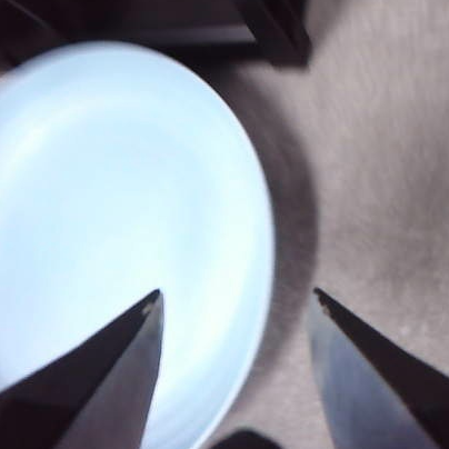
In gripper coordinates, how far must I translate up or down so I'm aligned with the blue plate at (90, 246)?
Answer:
Down by 41 mm
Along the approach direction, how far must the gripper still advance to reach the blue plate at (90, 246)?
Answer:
118 mm
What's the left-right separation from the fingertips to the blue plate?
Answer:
Left by 75 mm
